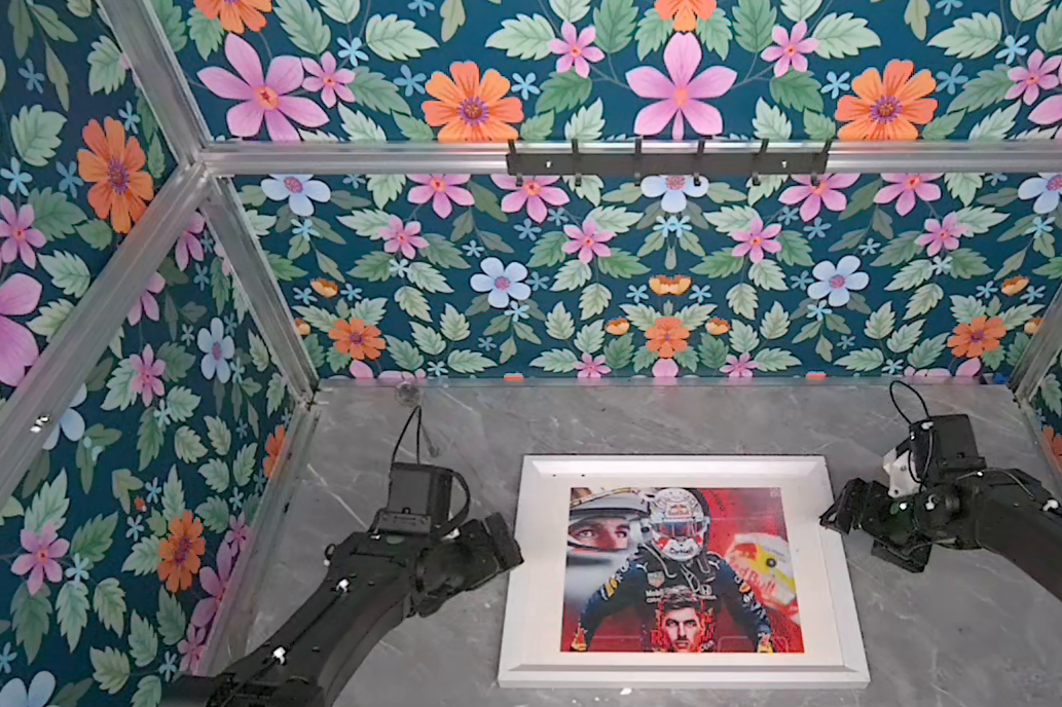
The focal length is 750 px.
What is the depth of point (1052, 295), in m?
1.133
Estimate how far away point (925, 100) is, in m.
0.901
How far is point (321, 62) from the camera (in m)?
0.865
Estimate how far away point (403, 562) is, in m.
0.630
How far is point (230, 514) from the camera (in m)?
1.062
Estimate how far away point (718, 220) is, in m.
1.037
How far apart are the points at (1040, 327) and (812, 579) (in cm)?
56.6
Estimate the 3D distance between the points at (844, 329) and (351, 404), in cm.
79.7
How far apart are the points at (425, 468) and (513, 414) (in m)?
0.476
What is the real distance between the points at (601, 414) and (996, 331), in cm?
63.8
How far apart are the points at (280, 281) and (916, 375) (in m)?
1.014
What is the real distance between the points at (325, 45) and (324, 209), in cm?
22.2
